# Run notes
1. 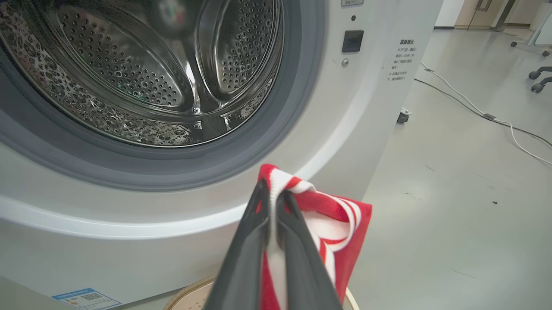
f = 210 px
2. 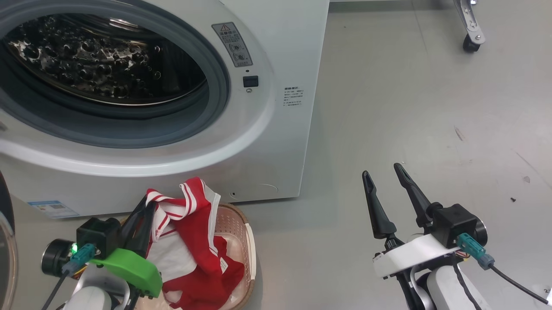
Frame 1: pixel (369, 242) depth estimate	54.8 cm
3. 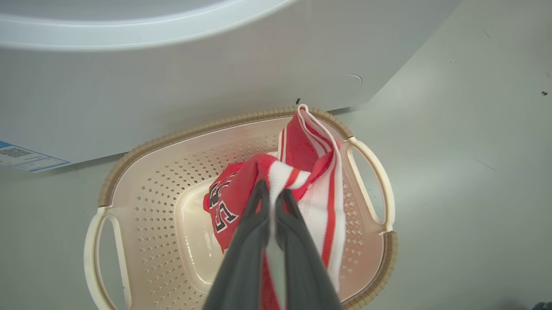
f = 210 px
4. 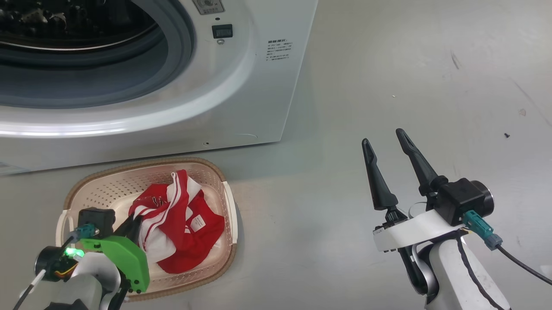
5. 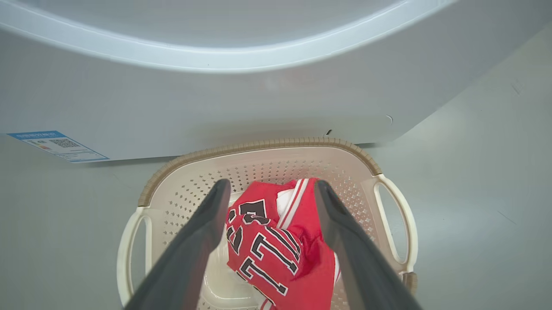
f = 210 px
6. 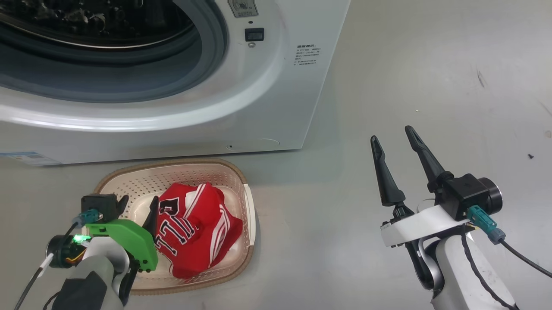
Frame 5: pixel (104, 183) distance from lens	37.4 cm
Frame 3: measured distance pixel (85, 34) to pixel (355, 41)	25.8 cm
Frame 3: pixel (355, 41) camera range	23.6 cm
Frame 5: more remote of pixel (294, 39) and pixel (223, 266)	pixel (223, 266)
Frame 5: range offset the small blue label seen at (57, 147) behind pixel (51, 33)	14.4 cm
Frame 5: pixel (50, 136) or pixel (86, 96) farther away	pixel (50, 136)
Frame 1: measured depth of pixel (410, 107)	111.5 cm
